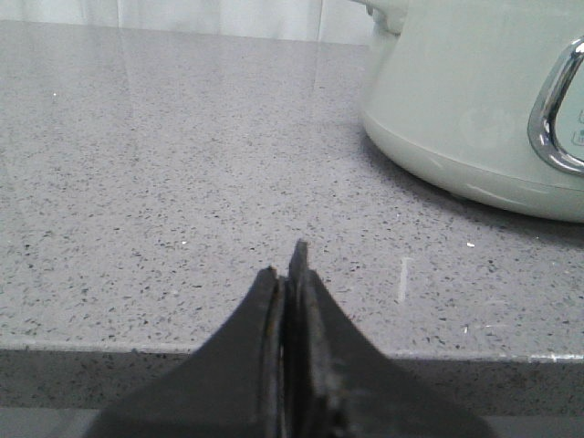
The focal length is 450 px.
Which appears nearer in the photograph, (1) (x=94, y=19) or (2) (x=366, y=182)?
(2) (x=366, y=182)

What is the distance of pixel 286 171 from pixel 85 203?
13.1cm

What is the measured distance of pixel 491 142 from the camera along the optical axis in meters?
0.247

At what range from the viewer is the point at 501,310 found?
0.208 m

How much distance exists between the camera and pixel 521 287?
0.735ft

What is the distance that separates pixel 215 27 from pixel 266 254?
1.955ft

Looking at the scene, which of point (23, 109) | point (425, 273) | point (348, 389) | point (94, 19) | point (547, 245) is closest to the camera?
point (348, 389)

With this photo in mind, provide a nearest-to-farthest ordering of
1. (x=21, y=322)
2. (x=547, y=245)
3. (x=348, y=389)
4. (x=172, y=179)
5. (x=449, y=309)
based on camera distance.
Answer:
(x=348, y=389) < (x=21, y=322) < (x=449, y=309) < (x=547, y=245) < (x=172, y=179)

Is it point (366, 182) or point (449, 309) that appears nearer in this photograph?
point (449, 309)

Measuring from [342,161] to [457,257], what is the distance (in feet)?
0.416

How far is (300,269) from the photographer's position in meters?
0.119

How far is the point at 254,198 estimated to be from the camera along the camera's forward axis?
28.3 cm

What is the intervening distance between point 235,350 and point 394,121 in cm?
23.9

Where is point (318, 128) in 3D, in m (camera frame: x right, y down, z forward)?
(0.023, -0.063, 0.400)

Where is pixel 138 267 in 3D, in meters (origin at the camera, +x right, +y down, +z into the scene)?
(-0.075, 0.033, 0.218)

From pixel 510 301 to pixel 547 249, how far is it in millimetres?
61

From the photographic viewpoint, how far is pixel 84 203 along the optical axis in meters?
0.265

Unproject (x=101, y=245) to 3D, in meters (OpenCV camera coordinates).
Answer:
(-0.098, 0.024, 0.231)

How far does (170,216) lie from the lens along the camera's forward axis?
258mm

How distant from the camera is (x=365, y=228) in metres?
0.262

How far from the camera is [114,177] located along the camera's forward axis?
0.295m

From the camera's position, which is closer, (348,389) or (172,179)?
(348,389)

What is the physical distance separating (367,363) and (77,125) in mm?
359
